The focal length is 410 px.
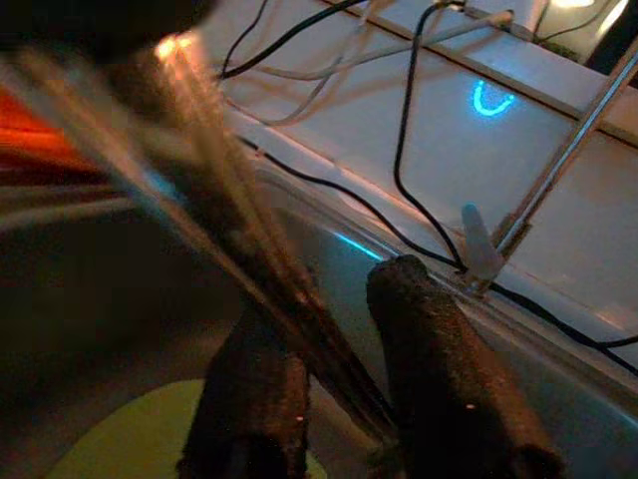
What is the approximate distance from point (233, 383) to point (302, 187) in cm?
41.5

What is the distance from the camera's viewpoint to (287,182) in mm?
454

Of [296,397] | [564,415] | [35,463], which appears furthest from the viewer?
[564,415]

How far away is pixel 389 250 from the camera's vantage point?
40.4 centimetres

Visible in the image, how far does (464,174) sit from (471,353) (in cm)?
40.2

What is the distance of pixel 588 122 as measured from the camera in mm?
345

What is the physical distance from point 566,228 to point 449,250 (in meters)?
0.122

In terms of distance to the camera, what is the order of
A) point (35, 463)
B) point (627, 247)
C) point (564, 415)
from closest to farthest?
point (35, 463), point (564, 415), point (627, 247)

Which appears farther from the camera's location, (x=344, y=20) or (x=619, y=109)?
(x=344, y=20)

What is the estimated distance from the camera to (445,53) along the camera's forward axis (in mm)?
414

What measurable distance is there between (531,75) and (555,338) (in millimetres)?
263

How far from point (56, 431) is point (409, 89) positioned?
0.392 metres

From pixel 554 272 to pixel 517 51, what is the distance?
0.767 ft

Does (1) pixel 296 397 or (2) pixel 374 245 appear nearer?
(1) pixel 296 397

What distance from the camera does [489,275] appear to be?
0.368m

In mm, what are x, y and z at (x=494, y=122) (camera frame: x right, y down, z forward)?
(187, -118, 414)

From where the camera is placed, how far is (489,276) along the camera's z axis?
368 millimetres

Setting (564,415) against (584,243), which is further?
(584,243)

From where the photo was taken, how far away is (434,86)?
1.403ft

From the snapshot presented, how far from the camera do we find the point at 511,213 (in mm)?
390

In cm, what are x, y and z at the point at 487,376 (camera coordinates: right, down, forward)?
(2.6, 2.2, 6.0)

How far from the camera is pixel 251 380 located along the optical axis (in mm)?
61

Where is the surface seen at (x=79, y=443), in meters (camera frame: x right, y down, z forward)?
(-0.164, 0.145, 0.274)
